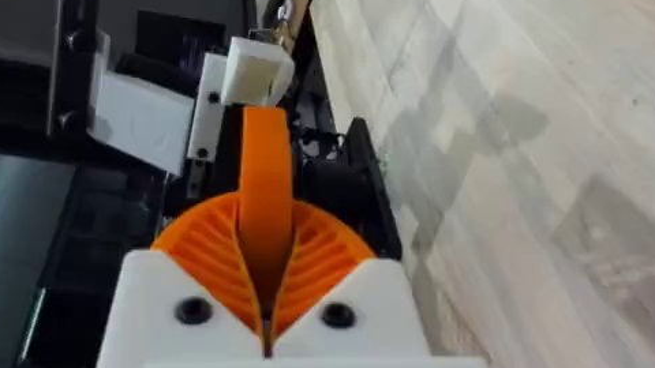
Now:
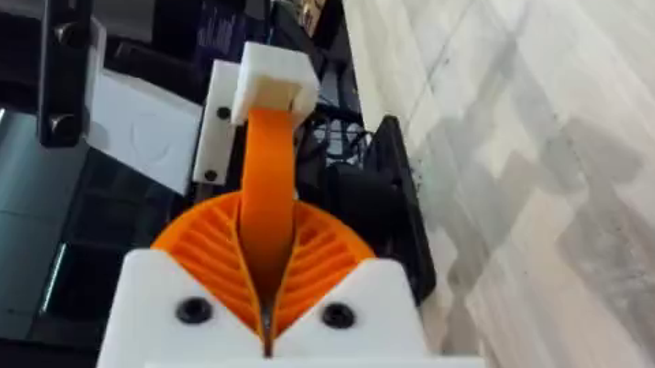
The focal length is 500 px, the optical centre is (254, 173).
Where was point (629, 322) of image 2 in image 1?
[547, 241]
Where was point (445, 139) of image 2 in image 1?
[404, 130]
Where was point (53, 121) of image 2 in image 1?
[62, 118]
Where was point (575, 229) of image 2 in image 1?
[505, 179]
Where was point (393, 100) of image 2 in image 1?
[361, 103]
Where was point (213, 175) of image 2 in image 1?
[204, 152]
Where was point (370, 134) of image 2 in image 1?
[342, 136]
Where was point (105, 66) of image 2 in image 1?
[109, 68]
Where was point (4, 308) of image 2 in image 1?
out of view
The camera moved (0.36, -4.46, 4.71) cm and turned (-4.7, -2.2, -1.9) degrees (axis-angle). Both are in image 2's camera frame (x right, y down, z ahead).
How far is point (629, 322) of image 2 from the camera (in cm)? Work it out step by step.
Match in image 1: (547, 241)
Lens distortion: small
Without the rotation = (547, 241) rotated by (4.7, 2.2, 1.9) degrees = (569, 211)
Disparity in y = 211 − 322 = -111 px
Pixels from centre = 211 − 173 = 38 px
Depth = (focal length × move down − pixels from centre × move ahead) ÷ disparity = (500 × (-4.46) − 38 × 4.71) ÷ (-111) = (-2230 − 178.98) ÷ (-111) = -2408.98 ÷ (-111) = 21.7 cm
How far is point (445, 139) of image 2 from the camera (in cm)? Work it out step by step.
Match in image 1: (404, 130)
Lens distortion: small
Without the rotation = (404, 130) rotated by (4.7, 2.2, 1.9) degrees = (429, 93)
Disparity in y = 93 − 139 = -46 px
Pixels from centre = 93 − 173 = -80 px
Depth = (focal length × move down − pixels from centre × move ahead) ÷ disparity = (500 × (-4.46) − (-80) × 4.71) ÷ (-46) = (-2230 − (-376.8)) ÷ (-46) = -1853.2 ÷ (-46) = 40.3 cm
